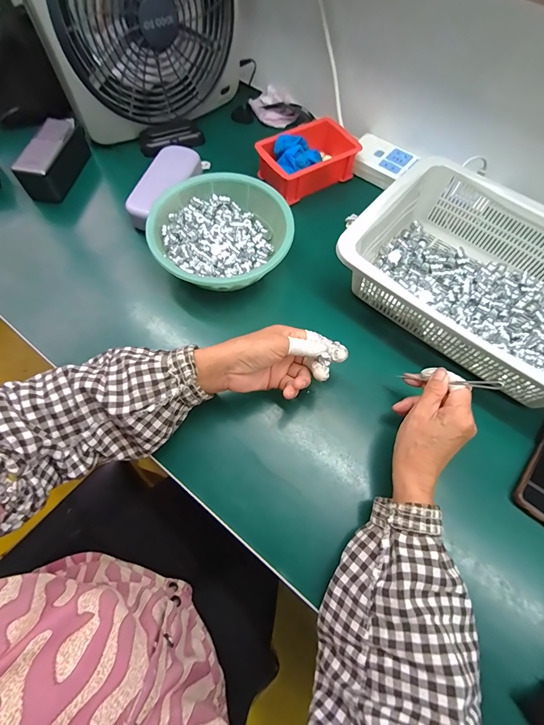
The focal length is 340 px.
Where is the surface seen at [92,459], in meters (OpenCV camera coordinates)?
(-0.178, 0.097, 0.335)

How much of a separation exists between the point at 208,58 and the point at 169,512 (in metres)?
0.75

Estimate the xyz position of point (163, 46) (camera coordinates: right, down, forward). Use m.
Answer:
(-0.167, -0.484, 0.516)

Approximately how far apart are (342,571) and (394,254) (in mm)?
396

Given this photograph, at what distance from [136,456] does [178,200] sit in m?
0.35

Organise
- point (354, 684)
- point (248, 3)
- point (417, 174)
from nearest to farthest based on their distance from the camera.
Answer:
point (354, 684), point (417, 174), point (248, 3)

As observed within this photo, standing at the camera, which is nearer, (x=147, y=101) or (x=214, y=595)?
(x=214, y=595)

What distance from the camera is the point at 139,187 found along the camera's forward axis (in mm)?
507

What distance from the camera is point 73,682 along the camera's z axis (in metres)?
0.21

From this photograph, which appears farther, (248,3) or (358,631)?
(248,3)

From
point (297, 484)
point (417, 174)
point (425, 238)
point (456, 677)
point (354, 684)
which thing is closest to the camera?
point (456, 677)

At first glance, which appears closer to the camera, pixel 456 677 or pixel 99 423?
pixel 456 677

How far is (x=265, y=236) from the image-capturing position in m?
0.49

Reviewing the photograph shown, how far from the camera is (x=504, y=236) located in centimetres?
50.7

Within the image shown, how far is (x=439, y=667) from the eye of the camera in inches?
9.80

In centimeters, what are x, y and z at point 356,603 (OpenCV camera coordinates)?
(7.1, 20.5, 28.6)

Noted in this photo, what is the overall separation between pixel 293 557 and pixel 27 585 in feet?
0.74

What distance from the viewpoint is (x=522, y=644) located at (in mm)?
312

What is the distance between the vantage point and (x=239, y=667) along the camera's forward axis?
18.35 inches

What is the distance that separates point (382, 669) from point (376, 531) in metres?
0.10

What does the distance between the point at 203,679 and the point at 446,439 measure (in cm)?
32.7

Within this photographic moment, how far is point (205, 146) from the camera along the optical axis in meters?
0.59

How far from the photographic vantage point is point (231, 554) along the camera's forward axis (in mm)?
506
